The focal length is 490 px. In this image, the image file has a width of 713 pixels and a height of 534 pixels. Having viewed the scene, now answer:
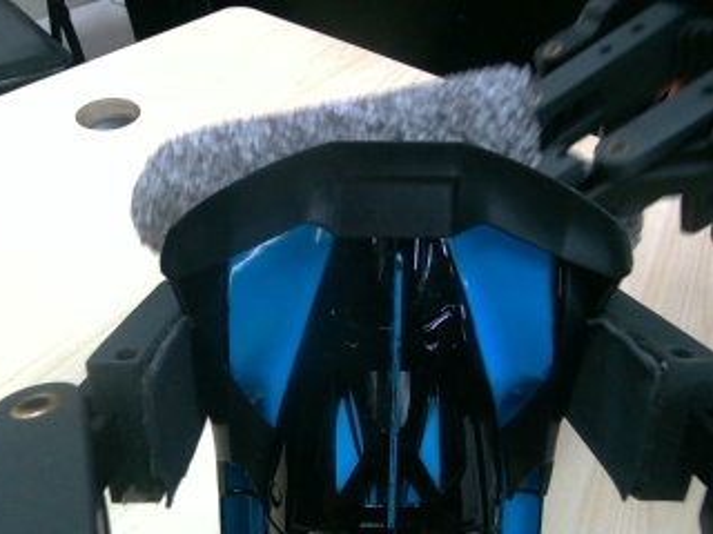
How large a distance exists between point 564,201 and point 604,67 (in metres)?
0.09

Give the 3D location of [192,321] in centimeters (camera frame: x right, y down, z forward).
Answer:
(-2.6, 0.9, 7.6)

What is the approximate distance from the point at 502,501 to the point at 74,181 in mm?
343

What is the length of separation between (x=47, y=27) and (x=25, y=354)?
58.14 inches

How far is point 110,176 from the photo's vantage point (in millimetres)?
331

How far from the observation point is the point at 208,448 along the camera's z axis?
8.57 inches

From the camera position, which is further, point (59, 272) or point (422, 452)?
point (59, 272)

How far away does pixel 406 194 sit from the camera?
66 millimetres

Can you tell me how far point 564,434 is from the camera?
243mm

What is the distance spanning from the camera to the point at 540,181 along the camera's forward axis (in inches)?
2.63

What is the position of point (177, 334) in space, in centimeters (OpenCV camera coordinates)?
(-2.8, 1.0, 7.3)

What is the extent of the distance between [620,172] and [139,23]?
1.58 meters

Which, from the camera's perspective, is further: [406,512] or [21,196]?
[21,196]

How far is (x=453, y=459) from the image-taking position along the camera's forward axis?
7.6cm

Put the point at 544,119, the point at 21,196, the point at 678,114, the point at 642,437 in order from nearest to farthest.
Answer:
the point at 642,437
the point at 678,114
the point at 544,119
the point at 21,196

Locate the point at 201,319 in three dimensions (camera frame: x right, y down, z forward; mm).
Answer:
(-24, 8, 75)

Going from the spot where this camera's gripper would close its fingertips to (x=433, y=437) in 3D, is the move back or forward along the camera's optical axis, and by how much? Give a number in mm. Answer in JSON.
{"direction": "back", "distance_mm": 38}

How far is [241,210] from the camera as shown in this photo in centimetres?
6.7

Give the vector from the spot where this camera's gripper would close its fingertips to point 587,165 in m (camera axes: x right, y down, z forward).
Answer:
(0.052, -0.032, 0.007)

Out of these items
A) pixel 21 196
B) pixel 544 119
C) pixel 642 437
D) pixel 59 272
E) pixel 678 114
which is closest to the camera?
pixel 642 437

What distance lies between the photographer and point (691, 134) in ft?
0.37

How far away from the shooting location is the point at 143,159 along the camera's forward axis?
0.35m

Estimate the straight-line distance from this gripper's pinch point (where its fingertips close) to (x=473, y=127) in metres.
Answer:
0.05

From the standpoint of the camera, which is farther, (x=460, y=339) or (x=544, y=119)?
(x=544, y=119)

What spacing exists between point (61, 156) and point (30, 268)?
0.11 metres

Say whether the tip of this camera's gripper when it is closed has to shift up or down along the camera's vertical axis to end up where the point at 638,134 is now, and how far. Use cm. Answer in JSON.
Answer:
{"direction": "up", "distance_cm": 3.9}

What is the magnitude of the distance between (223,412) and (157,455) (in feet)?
0.04
